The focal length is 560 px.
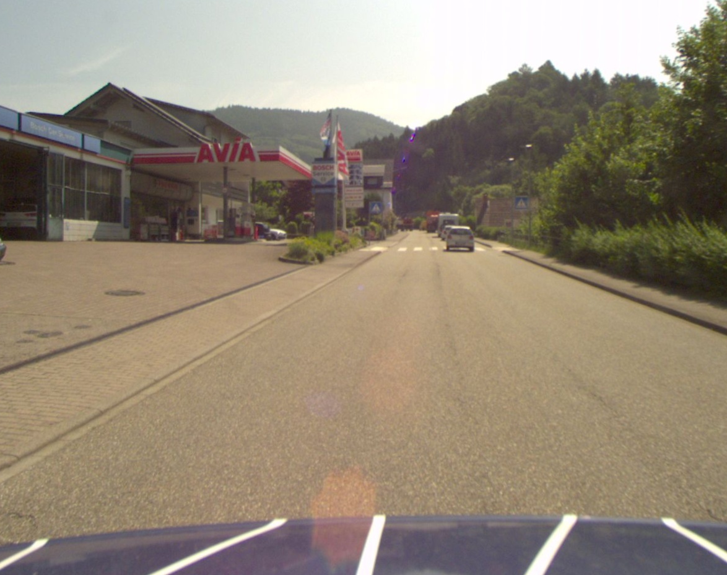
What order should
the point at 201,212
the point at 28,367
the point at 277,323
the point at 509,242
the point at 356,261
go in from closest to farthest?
1. the point at 28,367
2. the point at 277,323
3. the point at 356,261
4. the point at 201,212
5. the point at 509,242

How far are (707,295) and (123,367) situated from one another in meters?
11.0

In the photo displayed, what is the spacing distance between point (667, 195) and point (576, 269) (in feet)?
19.8

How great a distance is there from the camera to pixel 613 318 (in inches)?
430

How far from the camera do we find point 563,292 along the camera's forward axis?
15246 mm

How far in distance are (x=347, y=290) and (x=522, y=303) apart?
4.84 meters

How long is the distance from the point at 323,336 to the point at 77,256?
41.8 ft

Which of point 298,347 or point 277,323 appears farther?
point 277,323

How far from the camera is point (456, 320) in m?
10.3

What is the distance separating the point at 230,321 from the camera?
1026 cm

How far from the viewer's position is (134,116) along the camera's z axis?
3726 centimetres

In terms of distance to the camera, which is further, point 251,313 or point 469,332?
point 251,313

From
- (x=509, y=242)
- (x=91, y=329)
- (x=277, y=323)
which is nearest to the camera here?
(x=91, y=329)

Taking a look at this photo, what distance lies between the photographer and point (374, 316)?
36.5 ft

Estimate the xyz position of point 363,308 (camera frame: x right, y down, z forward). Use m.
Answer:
(0.03, 0.40, 11.74)

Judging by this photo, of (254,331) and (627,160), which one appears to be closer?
(254,331)

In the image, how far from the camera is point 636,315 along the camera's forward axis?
1156 centimetres

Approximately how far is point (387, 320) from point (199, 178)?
89.1 feet

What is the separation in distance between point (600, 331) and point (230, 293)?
8288 mm

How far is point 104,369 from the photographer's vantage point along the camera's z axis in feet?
22.7

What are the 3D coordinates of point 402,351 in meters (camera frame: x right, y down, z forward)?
(0.57, 0.87, 8.06)

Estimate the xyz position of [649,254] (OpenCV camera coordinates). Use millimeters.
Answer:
(7180, -839, 13850)

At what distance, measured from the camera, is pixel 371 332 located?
9.14 m
